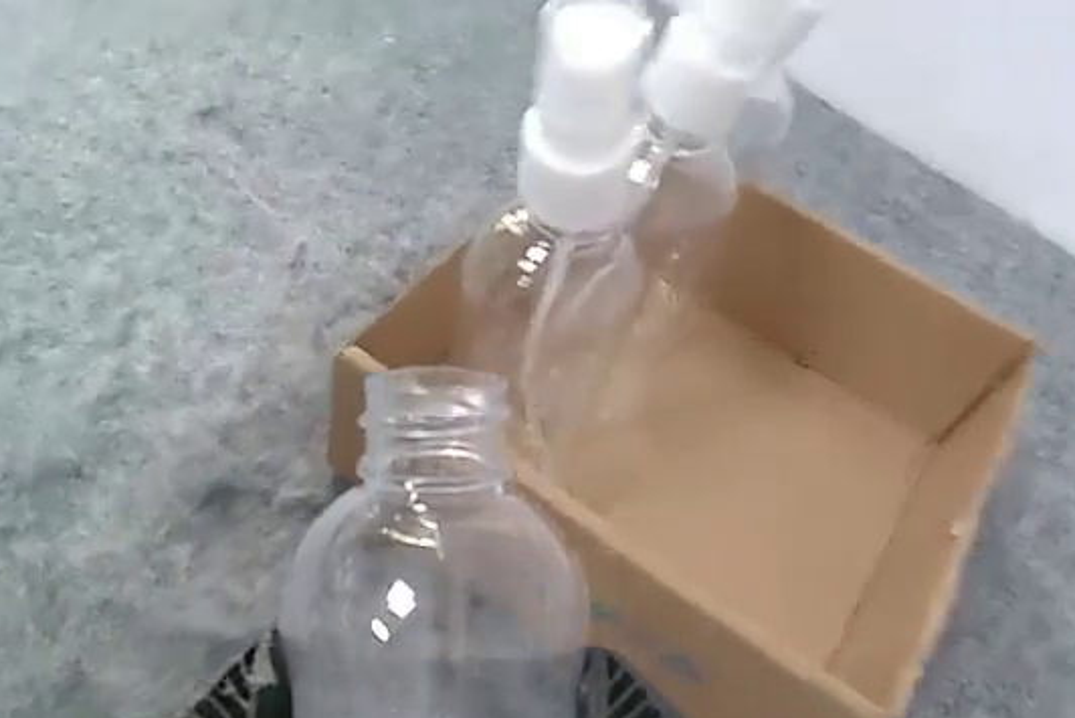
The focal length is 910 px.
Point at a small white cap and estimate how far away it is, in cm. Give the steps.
Location: (692, 92)
Edges: (673, 127), (715, 47)
Apparent size = √((715 − 673)² + (127 − 47)²) = 90 px
Real size ≈ 2.1 cm
Depth = focal length × real size ÷ apparent size = 910 × 2.1 ÷ 90 = 21.2 cm
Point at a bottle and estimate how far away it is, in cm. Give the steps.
Location: (433, 621)
Edges: (290, 666), (577, 675)
Apparent size = √((577 − 290)² + (675 − 666)²) = 287 px
Real size ≈ 3.9 cm
Depth = focal length × real size ÷ apparent size = 910 × 3.9 ÷ 287 = 12.4 cm
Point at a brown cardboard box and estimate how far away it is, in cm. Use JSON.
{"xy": [768, 534], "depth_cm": 27.5}
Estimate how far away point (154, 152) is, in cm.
33.1
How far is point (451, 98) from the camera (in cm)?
36.8
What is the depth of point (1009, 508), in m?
0.298
